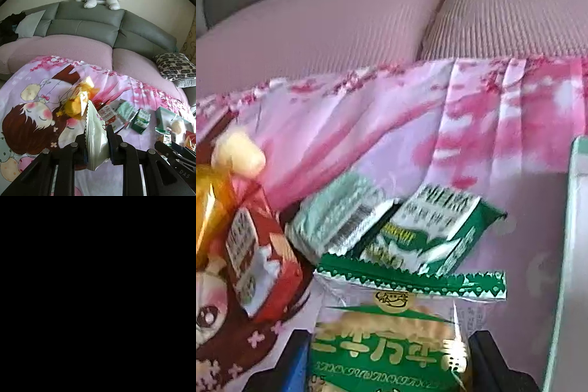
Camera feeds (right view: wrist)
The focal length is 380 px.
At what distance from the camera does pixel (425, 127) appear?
30.0 centimetres
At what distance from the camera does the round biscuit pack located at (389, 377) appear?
9.8 centimetres
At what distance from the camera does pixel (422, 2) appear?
63.8 centimetres
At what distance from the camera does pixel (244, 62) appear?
58.4 centimetres
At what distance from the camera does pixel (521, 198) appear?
22.7 centimetres
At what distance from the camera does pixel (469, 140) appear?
27.6 centimetres
